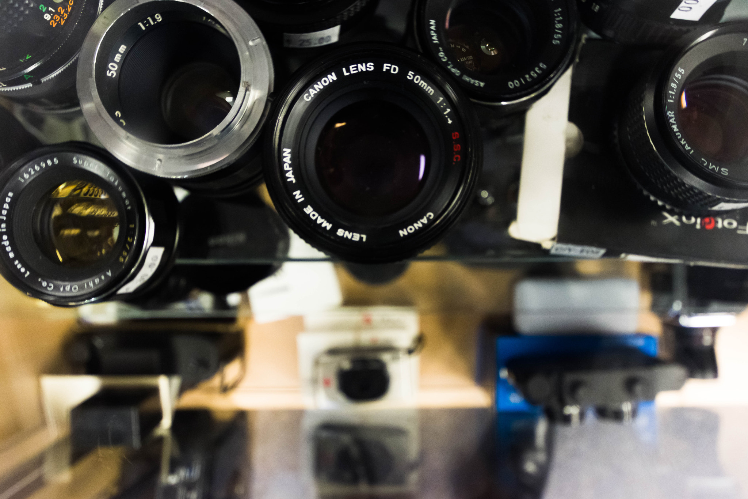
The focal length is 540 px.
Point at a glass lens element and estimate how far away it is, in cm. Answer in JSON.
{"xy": [372, 158], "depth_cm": 17.4}
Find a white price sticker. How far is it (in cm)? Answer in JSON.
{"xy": [311, 38], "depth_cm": 17.1}
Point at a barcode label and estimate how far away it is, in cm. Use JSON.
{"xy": [577, 250], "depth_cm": 19.3}
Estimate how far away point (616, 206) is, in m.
0.187
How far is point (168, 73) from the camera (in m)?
0.182
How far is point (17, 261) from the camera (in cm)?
16.8
